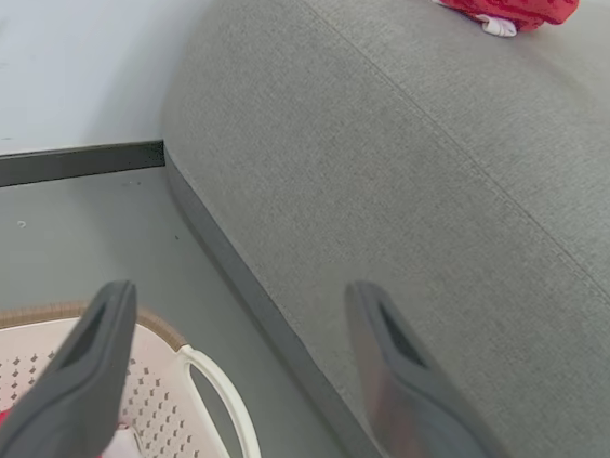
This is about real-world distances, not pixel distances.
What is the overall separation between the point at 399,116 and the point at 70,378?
1.155 ft

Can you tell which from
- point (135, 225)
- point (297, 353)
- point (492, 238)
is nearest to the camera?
point (492, 238)

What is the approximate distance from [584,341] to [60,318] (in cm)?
33.7

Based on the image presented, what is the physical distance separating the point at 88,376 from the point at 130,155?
63.4 cm

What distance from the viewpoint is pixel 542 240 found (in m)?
0.354

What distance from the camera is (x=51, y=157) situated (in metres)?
0.597

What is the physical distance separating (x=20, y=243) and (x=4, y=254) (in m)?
0.022

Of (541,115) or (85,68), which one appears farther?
(85,68)

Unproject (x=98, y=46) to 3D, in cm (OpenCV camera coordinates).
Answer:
(-21.1, -18.7, 52.5)

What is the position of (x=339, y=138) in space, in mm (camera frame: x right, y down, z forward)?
(26, -70, 418)

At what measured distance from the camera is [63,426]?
0.070m

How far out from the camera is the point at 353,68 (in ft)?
1.369

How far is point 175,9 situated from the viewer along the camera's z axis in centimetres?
54.6

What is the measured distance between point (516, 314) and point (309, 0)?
293mm

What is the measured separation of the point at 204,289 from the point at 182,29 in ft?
0.959

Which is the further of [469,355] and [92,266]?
[92,266]

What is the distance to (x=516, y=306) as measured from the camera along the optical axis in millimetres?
354

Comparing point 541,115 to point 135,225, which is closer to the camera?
point 541,115

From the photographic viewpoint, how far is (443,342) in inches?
15.04

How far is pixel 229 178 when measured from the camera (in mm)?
498

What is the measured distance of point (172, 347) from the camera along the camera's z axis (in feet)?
1.228

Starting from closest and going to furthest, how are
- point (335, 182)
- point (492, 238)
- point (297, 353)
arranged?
1. point (492, 238)
2. point (335, 182)
3. point (297, 353)

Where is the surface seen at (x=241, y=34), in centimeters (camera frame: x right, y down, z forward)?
(-5.6, -17.3, 46.9)
